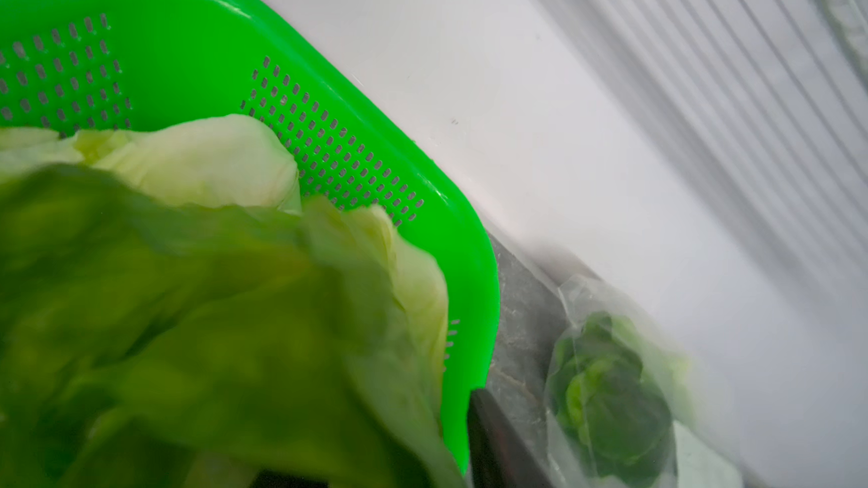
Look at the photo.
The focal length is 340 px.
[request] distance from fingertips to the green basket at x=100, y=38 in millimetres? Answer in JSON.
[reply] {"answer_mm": 206}
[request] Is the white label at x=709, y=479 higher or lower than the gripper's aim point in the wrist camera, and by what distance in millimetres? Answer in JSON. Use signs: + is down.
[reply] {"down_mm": 186}
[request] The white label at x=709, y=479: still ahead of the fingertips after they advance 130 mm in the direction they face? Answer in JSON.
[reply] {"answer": false}
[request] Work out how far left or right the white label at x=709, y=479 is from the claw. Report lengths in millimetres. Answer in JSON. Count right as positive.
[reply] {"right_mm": 235}
